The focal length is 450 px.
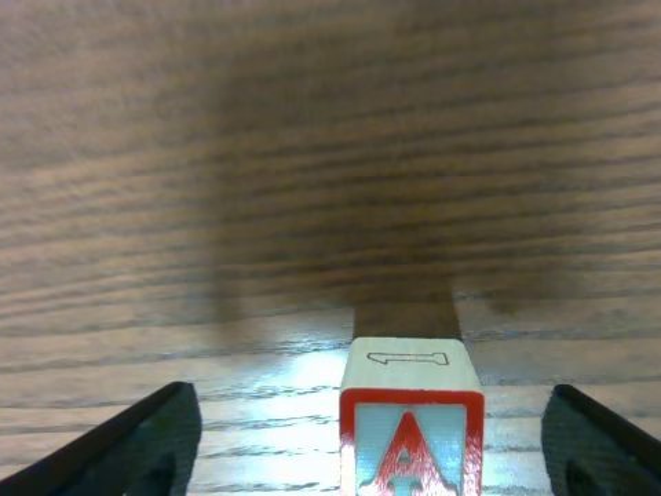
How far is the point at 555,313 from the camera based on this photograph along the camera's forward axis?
114 mm

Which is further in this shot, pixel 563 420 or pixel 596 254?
pixel 596 254

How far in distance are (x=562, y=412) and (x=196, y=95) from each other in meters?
0.112

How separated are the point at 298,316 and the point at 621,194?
3.54 inches

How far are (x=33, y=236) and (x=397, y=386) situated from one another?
0.354 ft

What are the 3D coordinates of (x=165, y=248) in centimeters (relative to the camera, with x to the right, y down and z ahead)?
(-4.4, 0.0, 12.5)

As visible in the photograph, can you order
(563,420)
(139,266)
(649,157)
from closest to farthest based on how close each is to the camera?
(563,420)
(649,157)
(139,266)

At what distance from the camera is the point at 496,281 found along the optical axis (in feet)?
0.376

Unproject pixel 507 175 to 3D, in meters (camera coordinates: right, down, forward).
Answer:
(0.045, -0.018, 0.110)

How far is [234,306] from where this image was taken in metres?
0.125

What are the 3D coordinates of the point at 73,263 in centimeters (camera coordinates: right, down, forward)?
(-7.1, 0.4, 12.9)

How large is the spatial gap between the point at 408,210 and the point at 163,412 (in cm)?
7.2

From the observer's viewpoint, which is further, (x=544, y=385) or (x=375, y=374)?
(x=544, y=385)

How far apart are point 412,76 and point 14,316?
0.129 metres

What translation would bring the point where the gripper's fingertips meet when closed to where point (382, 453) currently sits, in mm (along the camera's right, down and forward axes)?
(4, 7, -7)

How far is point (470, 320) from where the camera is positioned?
117mm

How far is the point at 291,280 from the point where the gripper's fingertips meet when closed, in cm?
4.1

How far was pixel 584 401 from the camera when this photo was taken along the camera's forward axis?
0.079 m

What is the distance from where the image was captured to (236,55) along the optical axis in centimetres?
11.5

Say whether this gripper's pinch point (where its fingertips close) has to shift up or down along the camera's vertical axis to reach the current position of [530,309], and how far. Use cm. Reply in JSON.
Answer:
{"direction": "up", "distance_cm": 1.8}

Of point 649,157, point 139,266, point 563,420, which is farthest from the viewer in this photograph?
point 139,266

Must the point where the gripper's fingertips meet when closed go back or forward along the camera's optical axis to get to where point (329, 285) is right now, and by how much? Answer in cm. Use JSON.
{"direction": "forward", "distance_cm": 2.6}

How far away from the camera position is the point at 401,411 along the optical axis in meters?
0.088

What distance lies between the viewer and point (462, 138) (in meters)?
0.111

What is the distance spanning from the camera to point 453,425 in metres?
0.087

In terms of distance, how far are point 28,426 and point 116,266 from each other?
58mm

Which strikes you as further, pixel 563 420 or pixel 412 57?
pixel 412 57
